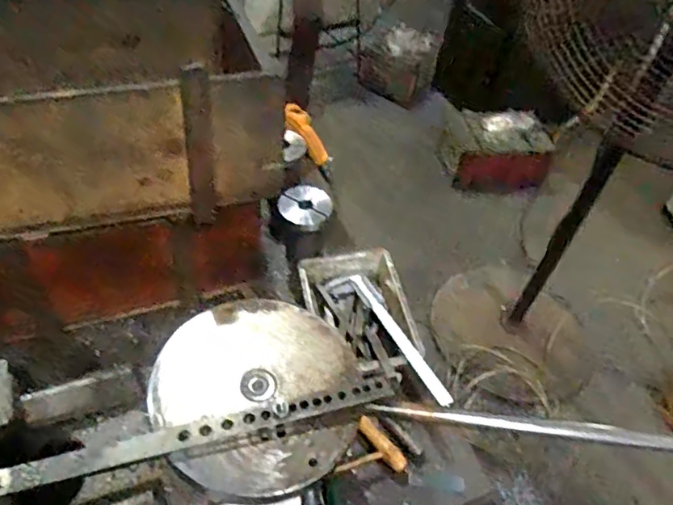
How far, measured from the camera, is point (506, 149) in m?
2.102

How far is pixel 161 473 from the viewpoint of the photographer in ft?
1.548

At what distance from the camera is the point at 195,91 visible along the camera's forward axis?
0.497 m

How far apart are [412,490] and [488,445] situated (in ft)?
2.838

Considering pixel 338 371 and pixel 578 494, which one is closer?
pixel 338 371

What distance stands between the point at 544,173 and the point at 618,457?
0.996 m

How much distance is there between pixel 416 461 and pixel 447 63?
2.093 m

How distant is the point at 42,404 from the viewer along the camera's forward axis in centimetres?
49.3

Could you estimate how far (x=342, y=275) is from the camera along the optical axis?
2.477 ft

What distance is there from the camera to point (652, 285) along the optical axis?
1.742m

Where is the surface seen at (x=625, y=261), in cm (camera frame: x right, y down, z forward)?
(90.6, 2.8, 175.7)

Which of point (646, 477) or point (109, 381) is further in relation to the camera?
point (646, 477)

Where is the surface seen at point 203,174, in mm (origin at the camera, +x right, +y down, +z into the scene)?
(-136, -80, 564)

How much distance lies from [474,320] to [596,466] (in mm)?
546

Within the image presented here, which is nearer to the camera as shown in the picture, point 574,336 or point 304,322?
point 304,322

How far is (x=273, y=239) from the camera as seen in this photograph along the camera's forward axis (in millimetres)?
811

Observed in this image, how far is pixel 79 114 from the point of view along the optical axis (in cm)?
48.7

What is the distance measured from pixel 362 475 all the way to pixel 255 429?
0.187 metres

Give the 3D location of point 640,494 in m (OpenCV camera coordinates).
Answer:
(0.841, 0.669, 1.554)

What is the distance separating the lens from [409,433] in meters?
0.627

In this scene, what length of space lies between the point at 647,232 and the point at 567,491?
0.977m

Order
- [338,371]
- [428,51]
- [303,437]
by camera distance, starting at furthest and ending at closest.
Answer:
1. [428,51]
2. [338,371]
3. [303,437]

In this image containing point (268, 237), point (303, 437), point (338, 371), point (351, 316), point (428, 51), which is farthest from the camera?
point (428, 51)
